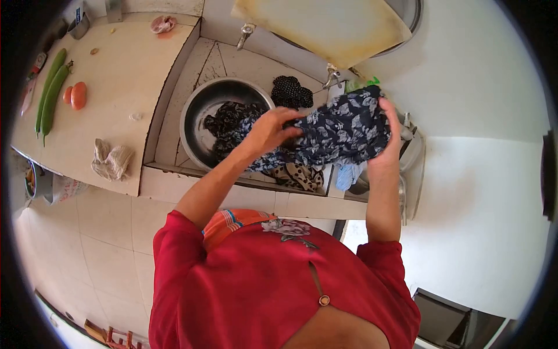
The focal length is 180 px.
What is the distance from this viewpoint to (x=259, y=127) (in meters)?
0.336

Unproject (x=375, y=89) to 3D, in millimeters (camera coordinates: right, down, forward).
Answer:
(132, -127, 213)

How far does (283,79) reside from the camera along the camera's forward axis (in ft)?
2.291

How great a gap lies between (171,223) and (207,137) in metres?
0.441

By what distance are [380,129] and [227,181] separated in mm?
264

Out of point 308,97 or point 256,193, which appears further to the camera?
point 308,97

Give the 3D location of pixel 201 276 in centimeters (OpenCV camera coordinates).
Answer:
(-9.7, 11.7, 17.0)

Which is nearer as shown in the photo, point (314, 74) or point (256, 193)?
point (256, 193)

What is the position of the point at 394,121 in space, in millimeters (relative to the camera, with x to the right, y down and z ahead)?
(165, -82, 222)

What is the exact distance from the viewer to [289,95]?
0.686 meters

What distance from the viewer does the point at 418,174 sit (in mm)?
1059

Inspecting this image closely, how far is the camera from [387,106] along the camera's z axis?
0.712ft

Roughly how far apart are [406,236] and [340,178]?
0.871m

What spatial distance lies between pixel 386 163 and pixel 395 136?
4.7 centimetres

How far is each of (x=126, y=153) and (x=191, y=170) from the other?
259 millimetres

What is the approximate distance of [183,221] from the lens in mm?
255

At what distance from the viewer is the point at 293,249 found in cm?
22.4

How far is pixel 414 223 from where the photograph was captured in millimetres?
1047

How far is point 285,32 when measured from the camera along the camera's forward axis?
0.398 m

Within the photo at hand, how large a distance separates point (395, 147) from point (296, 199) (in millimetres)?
461
